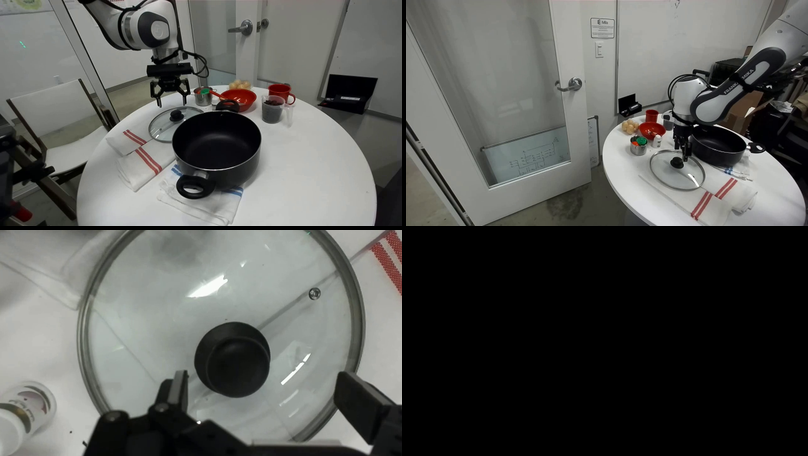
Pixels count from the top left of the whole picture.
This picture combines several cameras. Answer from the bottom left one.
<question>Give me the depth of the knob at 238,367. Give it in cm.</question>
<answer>Roughly 18.5 cm.</answer>
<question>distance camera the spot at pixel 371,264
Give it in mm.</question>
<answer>Its depth is about 234 mm.</answer>
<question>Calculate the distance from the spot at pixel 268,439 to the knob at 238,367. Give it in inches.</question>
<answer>I'd say 4.8 in.</answer>
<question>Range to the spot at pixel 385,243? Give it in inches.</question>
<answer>The depth is 9.1 in.</answer>
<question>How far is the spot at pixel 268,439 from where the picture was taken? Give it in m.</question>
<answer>It's 0.267 m away.</answer>
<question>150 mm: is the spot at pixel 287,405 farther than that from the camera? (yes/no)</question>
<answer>Yes.</answer>
